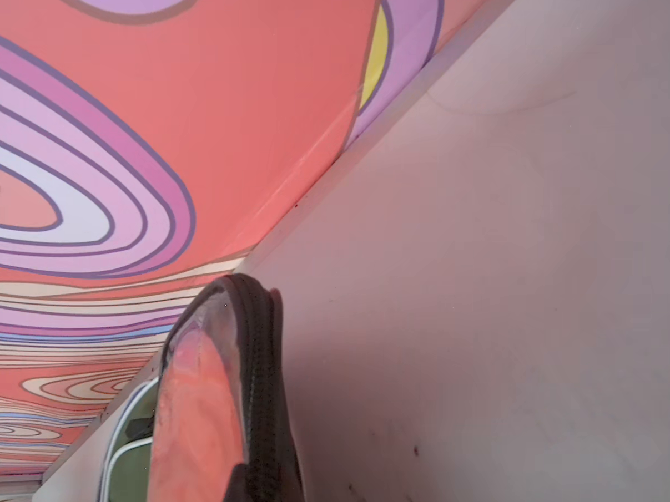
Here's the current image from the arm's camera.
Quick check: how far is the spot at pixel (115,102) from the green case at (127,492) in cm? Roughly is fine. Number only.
25

